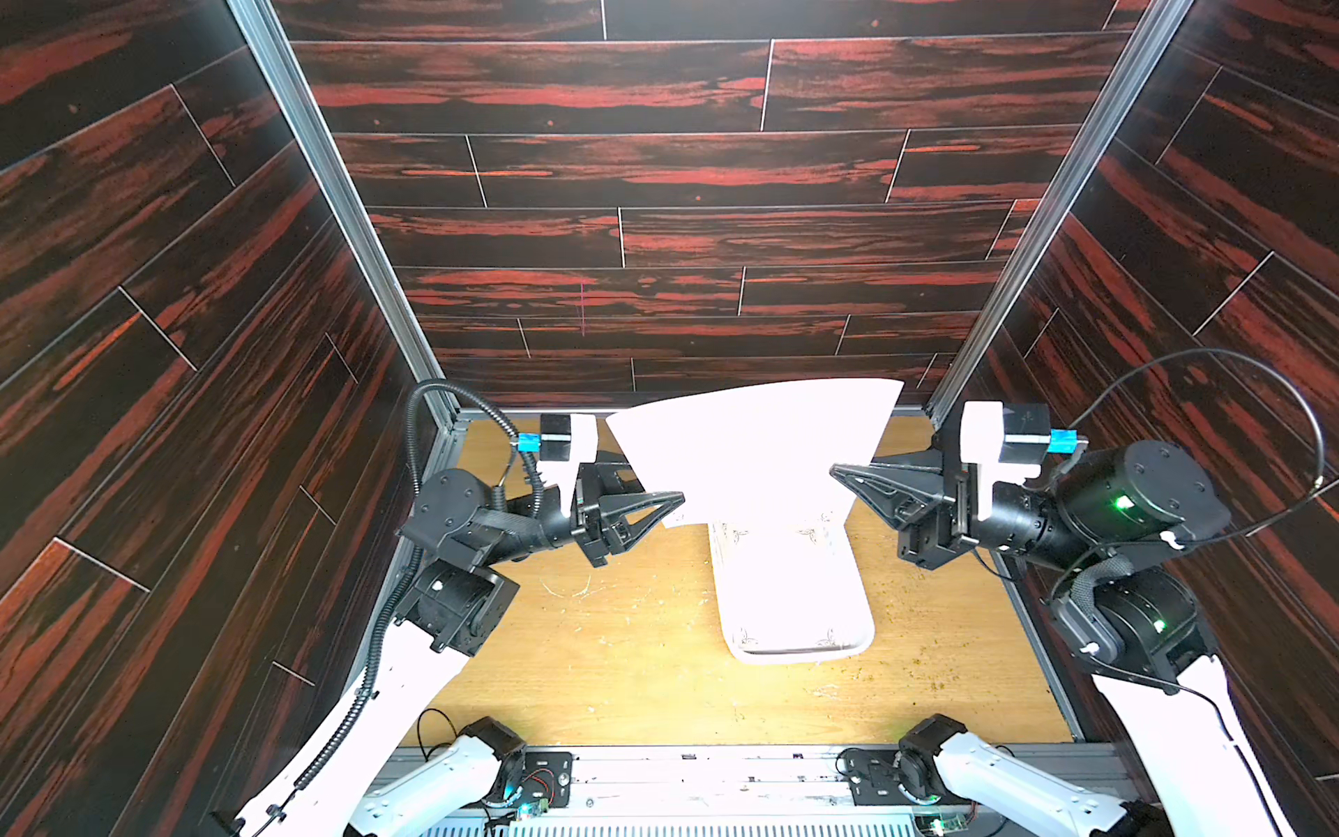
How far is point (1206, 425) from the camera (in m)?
0.628
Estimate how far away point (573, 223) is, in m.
0.888
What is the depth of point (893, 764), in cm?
74.7
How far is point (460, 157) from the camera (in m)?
0.805
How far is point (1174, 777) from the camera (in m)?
0.376
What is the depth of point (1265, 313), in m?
0.566
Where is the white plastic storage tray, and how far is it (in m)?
(793, 591), 0.866 m
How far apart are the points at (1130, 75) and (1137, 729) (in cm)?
86.7
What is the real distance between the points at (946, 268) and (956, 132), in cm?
24.2
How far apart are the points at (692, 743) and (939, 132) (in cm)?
101.0
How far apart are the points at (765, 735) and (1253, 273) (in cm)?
84.7
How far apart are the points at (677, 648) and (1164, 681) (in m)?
0.644
